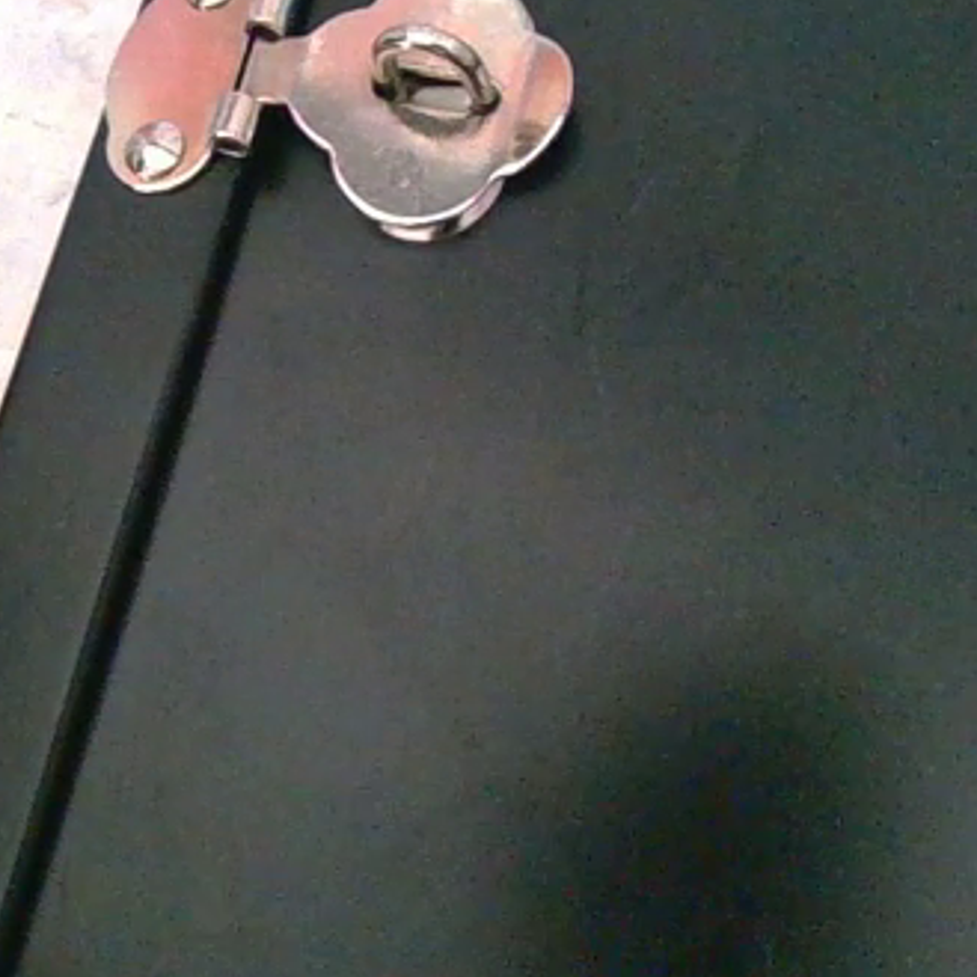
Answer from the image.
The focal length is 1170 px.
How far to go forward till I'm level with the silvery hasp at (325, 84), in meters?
0.028 meters in the pointing direction.
